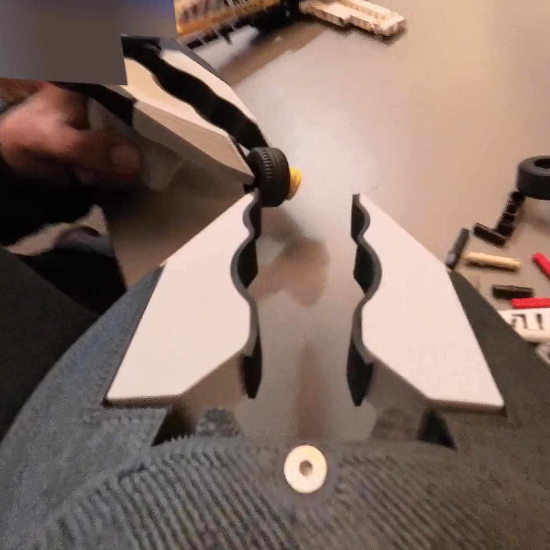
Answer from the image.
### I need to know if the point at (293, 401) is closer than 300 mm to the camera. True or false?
True.

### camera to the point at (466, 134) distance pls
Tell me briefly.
Around 194 mm.

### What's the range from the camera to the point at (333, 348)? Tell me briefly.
Roughly 174 mm.

